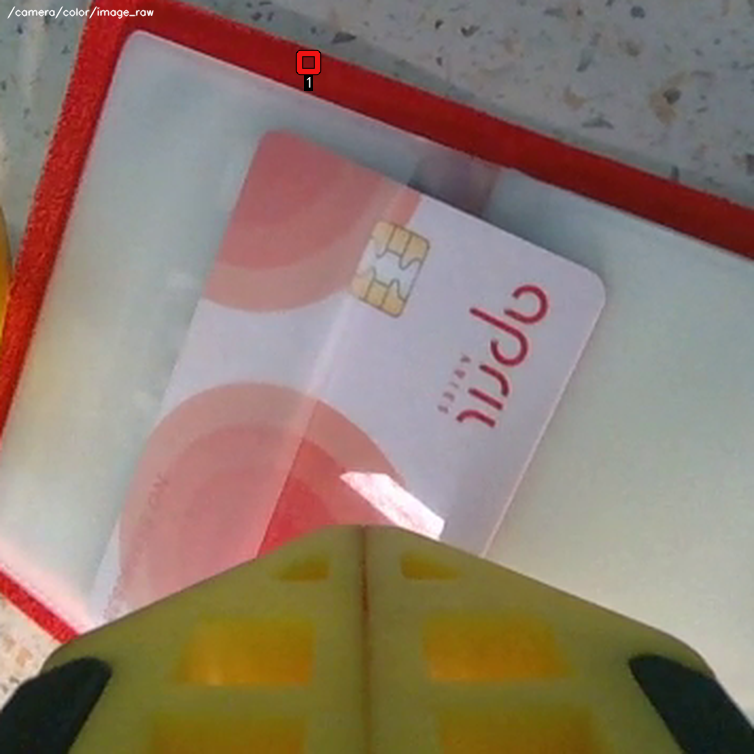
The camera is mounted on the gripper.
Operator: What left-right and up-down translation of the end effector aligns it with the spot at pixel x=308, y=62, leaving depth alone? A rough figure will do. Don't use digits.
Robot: Left: one centimetre; up: four centimetres.
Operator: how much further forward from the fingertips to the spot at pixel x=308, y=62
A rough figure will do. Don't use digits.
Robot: Five centimetres.
